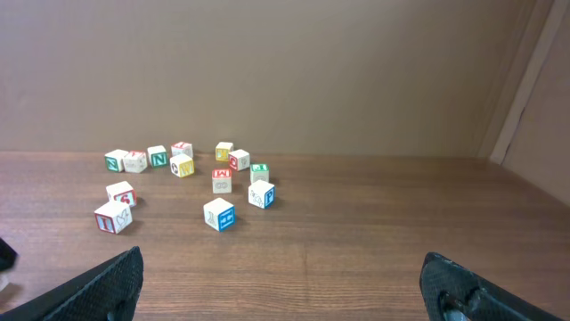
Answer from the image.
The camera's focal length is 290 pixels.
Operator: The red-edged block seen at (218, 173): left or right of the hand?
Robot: Left, as far as I can tell.
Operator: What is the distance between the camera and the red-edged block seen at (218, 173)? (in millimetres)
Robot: The depth is 484 mm.
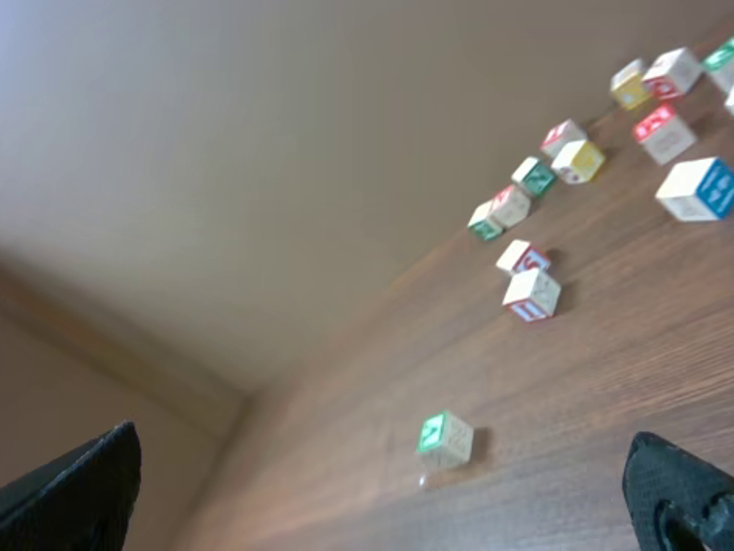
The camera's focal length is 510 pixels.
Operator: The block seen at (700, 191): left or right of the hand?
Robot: Right, as far as I can tell.
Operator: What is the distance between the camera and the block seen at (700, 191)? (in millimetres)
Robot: The depth is 316 mm.
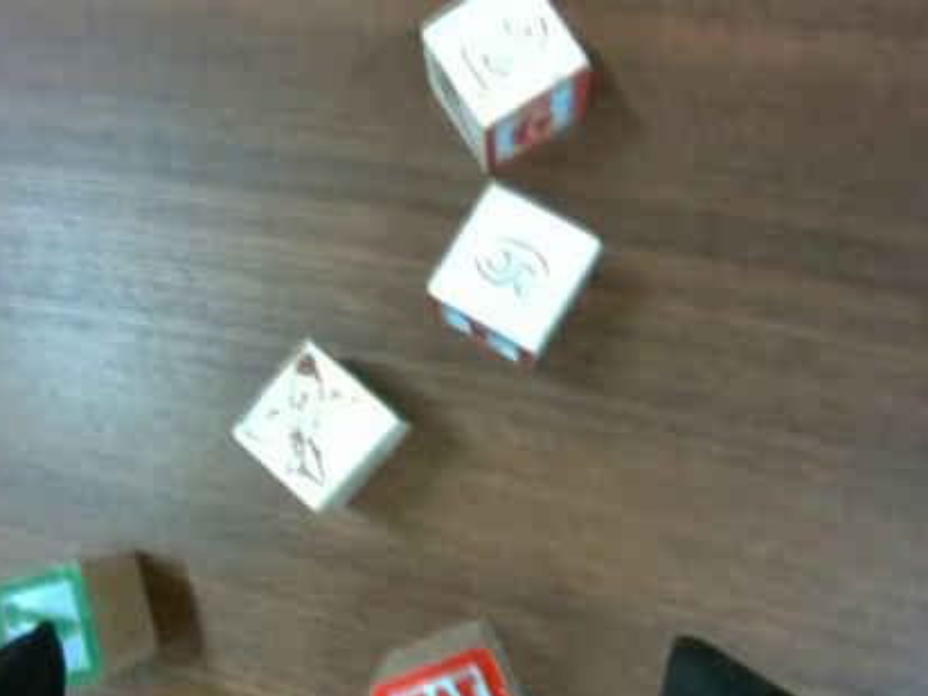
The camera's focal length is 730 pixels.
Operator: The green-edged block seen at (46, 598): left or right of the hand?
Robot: Left, as far as I can tell.
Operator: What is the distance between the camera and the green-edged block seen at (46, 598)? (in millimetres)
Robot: The depth is 181 mm.
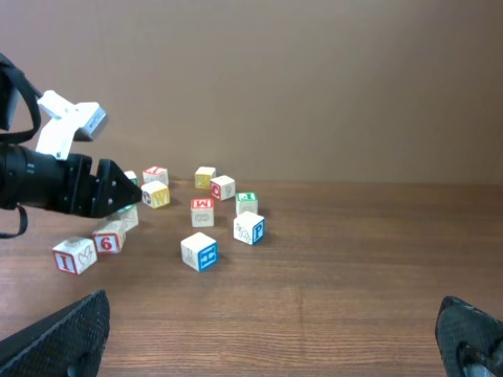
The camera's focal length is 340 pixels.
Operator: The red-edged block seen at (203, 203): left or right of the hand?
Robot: Left, as far as I can tell.
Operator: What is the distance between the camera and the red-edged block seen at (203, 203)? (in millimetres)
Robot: The depth is 485 mm.
